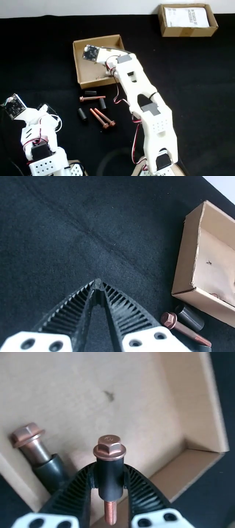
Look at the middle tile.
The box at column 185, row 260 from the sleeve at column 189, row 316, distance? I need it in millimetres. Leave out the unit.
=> 71
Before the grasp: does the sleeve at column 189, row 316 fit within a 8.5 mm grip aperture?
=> No
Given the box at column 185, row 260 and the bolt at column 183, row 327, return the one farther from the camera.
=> box
